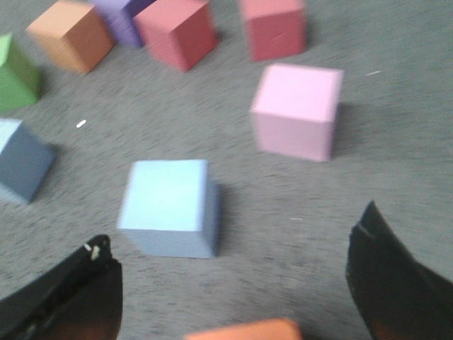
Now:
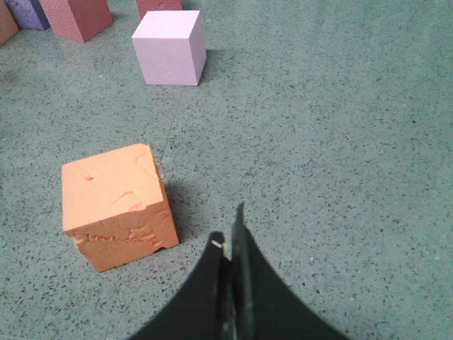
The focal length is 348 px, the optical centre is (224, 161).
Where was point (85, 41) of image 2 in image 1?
[187, 71]
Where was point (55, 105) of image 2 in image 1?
hidden
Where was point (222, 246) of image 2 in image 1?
on the gripper
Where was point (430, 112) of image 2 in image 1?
out of view
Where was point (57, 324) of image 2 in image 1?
out of view
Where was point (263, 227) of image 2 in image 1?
out of view
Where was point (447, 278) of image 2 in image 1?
out of view
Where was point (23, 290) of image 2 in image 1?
out of view
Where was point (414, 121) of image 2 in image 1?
out of view
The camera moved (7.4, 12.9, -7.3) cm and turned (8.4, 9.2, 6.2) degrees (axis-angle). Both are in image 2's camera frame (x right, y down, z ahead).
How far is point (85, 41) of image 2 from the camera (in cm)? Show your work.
Match in image 1: (187, 71)
Lens distortion: small
Corrected for the turn = (187, 71) rotated by (-8.4, -9.2, -6.2) degrees = (124, 129)
Disparity in y = 129 - 41 = 88 px
Pixels from centre = 129 - 161 = -32 px
Depth = (focal length · move down - pixels from centre · move ahead) / disparity = (348 · 12.9 - (-32) · (-7.3)) / 88 = (4489.2 - 233.6) / 88 = 4255.6 / 88 = 48.4 cm
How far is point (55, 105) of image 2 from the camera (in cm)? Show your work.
Match in image 1: hidden, so can't triangulate
Estimated depth ≈ 40.0 cm
